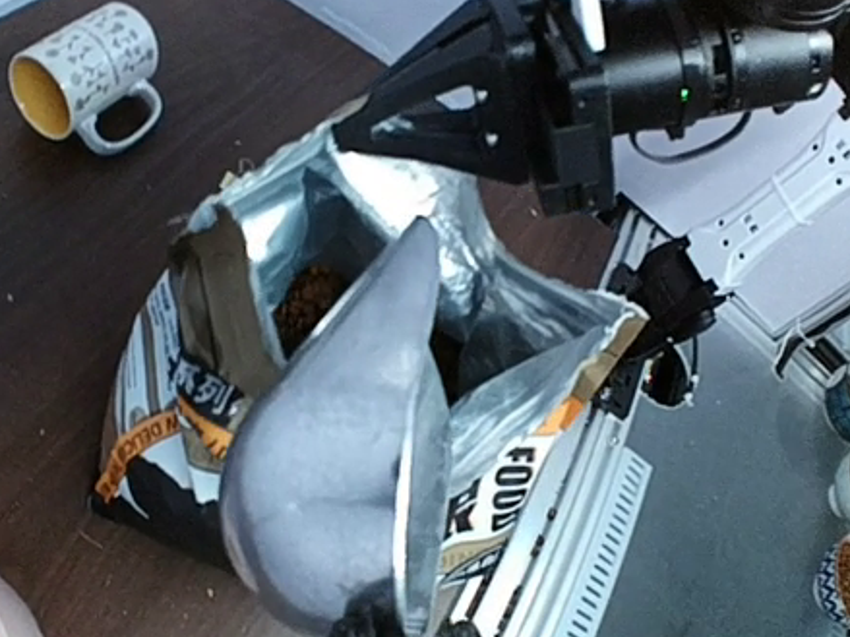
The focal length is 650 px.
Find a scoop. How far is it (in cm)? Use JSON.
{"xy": [335, 471], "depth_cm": 9.7}
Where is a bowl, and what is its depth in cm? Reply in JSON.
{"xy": [843, 500], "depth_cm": 65.4}
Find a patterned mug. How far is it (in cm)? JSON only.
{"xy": [99, 59], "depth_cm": 49.1}
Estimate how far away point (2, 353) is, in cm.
42.0
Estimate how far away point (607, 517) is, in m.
0.551
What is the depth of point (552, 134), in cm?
21.5
